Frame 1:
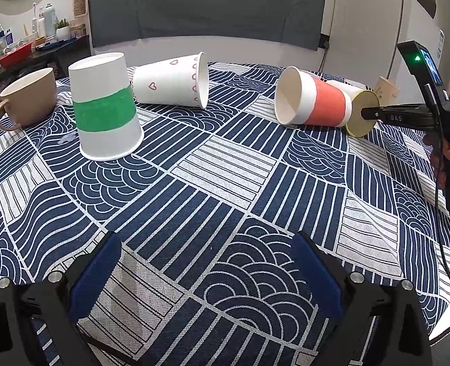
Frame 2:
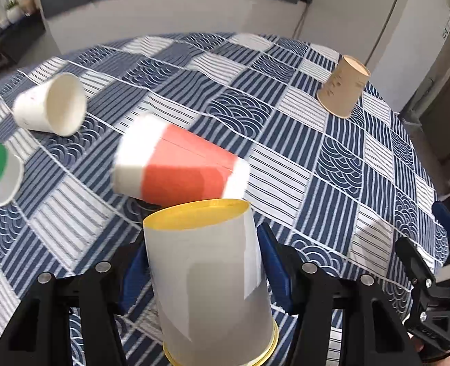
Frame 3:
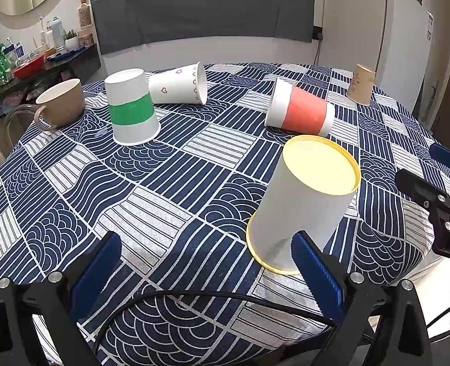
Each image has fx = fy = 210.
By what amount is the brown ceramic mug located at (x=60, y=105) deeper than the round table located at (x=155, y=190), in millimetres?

approx. 51 mm

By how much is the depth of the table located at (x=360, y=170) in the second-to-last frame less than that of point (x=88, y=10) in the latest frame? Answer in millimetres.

326 mm

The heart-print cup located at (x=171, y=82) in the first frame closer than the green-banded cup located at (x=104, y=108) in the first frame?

nope

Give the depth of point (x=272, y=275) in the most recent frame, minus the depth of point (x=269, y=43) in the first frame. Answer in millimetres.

-714 mm

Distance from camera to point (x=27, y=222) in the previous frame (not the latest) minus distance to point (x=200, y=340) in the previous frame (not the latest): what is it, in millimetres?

approx. 66 mm

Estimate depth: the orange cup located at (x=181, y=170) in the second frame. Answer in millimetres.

approx. 138 mm

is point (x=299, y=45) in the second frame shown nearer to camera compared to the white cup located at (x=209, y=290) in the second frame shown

nope

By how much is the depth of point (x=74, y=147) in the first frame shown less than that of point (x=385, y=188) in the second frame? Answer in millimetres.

60 mm

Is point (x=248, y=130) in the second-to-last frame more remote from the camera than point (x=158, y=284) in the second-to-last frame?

yep

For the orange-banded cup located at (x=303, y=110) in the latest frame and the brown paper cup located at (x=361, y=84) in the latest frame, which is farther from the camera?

the brown paper cup

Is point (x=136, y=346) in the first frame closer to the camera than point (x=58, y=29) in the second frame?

yep

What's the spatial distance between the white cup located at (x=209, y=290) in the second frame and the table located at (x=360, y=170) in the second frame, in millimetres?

approx. 262 mm

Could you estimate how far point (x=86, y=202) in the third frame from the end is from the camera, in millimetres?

approx. 141 mm

